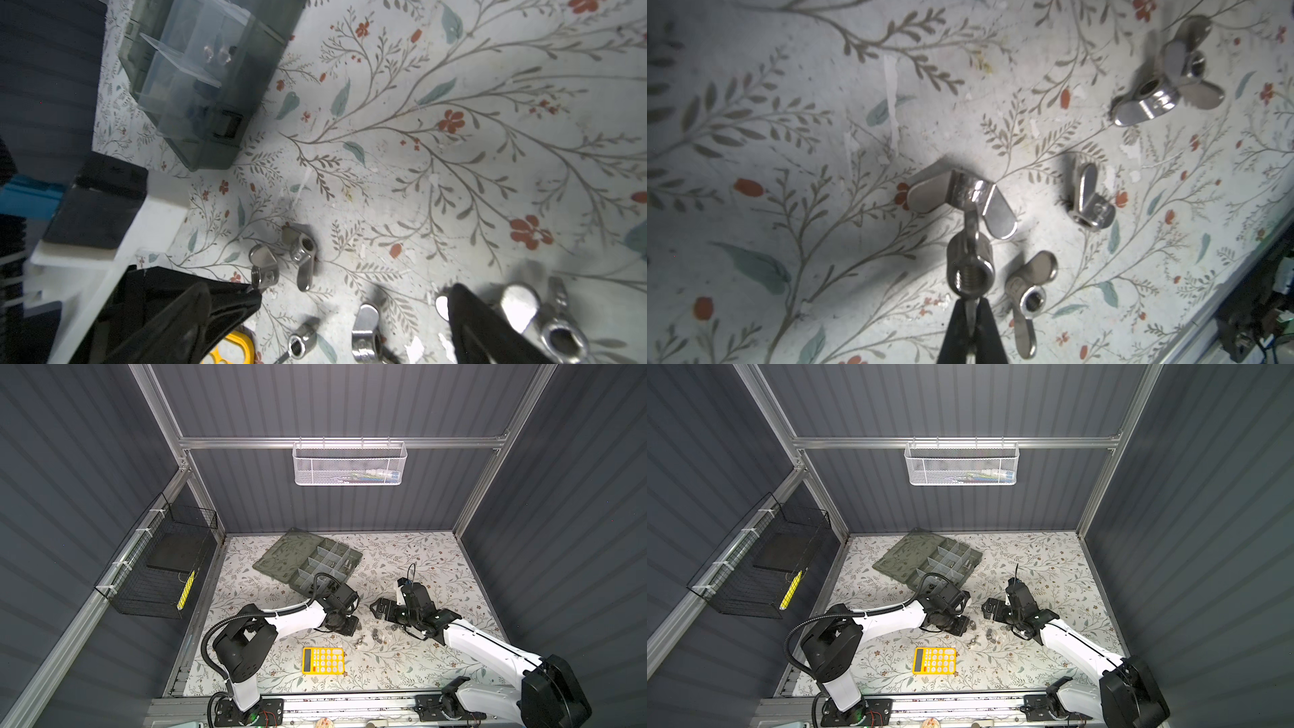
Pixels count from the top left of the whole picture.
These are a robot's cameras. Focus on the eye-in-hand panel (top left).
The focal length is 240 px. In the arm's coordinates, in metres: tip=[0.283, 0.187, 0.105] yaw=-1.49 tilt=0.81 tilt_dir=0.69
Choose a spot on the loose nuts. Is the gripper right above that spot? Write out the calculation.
Loose nuts: pixel (301, 251)
Where the gripper would land: (394, 252)
Gap right in the picture ≈ -0.072 m
Gap up in the picture ≈ -0.001 m
Picture right, in the arm's axes = (cos(yaw), sin(yaw)) = (cos(-1.49), sin(-1.49)) = (0.081, -0.997)
Picture up, in the arm's axes = (-sin(yaw), cos(yaw)) = (0.997, 0.081)
Move = gap right · picture right + gap up · picture up = -0.072 · (0.081, -0.997) + (-0.001) · (0.997, 0.081) = (-0.007, 0.072) m
Target = tip + move = (0.283, 0.187) + (-0.007, 0.072) = (0.276, 0.259) m
Distance to move = √((-0.007)² + 0.072²) = 0.072 m
Lined up (within 0.02 m)? 0.072 ≥ 0.02, so no
